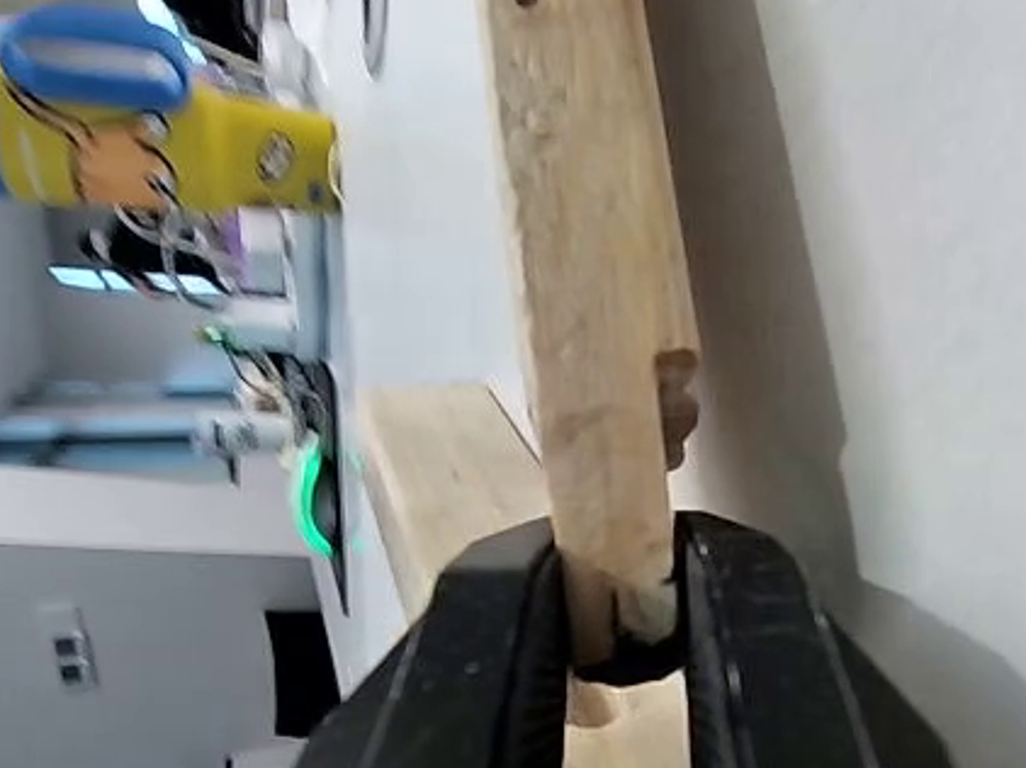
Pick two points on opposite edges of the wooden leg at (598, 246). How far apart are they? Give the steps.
True size ≈ 2.0 cm
Edge pixels: (520, 257), (681, 235)
Apparent size = √((681 - 520)² + (257 - 235)²) = 162 px
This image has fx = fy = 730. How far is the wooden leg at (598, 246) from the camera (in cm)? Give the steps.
Distance = focal length · true size / apparent size = 730 · 2.0 / 162 = 9.0 cm
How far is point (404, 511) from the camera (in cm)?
15.1
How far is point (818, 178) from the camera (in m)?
0.097
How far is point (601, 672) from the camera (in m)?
0.089
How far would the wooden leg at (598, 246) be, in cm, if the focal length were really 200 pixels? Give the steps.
Distance = focal length · true size / apparent size = 200 · 2.0 / 162 = 2.5 cm
